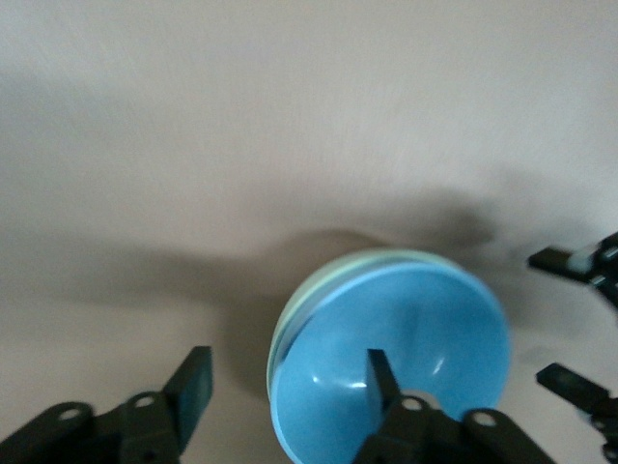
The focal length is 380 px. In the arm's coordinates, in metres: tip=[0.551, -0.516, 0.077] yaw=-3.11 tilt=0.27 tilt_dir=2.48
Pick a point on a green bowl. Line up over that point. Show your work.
Green bowl: pixel (291, 314)
Where the gripper would land: (286, 368)
Gap right in the image ≈ 0.005 m
Gap up in the image ≈ 0.020 m
Image right, in the arm's axes = (cos(yaw), sin(yaw)) = (cos(-3.11), sin(-3.11)) = (-1.000, -0.032)
Image up, in the arm's axes = (-sin(yaw), cos(yaw)) = (0.032, -1.000)
Move = gap right · image right + gap up · image up = 0.005 · (-1.000, -0.032) + 0.020 · (0.032, -1.000) = (-0.004, -0.020) m
Target = tip + move = (0.551, -0.516) + (-0.004, -0.020) = (0.547, -0.536) m
Length of the move = √((-0.004)² + (-0.020)²) = 0.02040 m
Lined up before the move (within 0.02 m)? 0.02040 ≥ 0.02, so no
